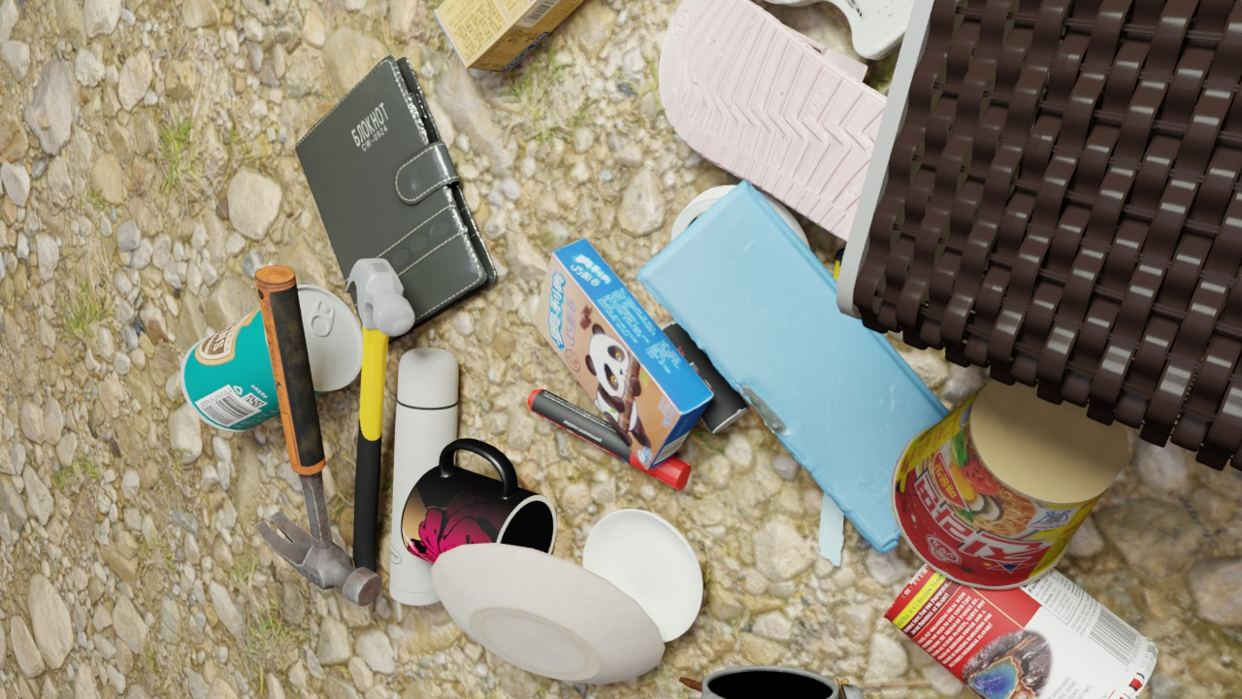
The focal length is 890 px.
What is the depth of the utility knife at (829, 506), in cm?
58.8
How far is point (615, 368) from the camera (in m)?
0.622
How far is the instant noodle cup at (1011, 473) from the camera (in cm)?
45.2
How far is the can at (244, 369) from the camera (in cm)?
83.1
